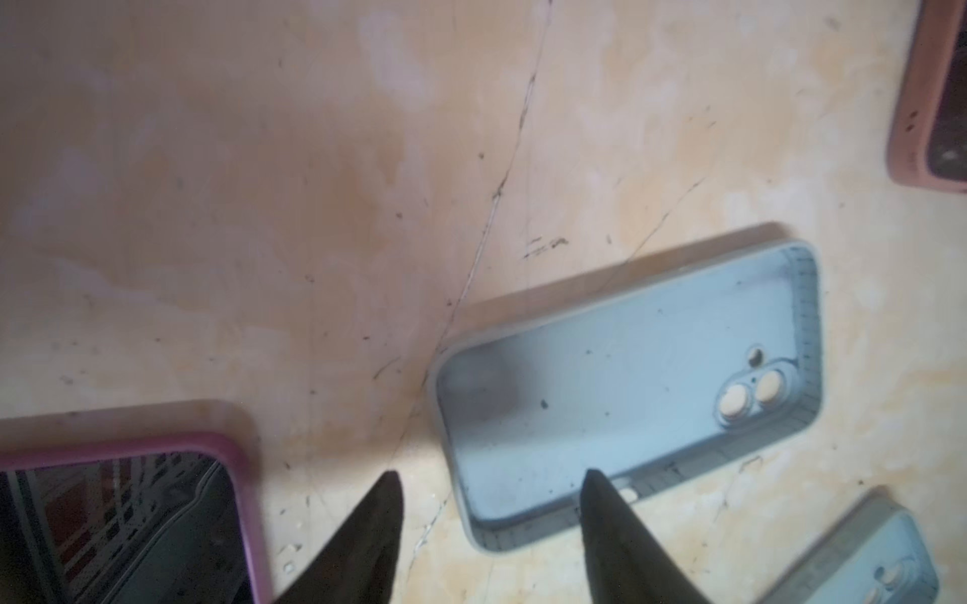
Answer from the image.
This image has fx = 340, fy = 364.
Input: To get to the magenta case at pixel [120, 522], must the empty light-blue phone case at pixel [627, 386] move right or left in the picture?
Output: left
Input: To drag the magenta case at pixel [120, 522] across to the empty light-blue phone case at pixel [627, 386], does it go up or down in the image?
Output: up
